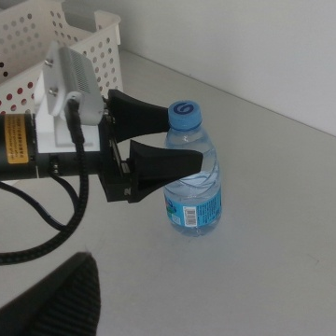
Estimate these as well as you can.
Compute the lateral displacement of the bottle at column 194, row 191 from the center of the fingertips.
left: 16 mm
How far forward, along the gripper's axis, is the bottle at column 194, row 191 from the tips of the jaws?
roughly 304 mm
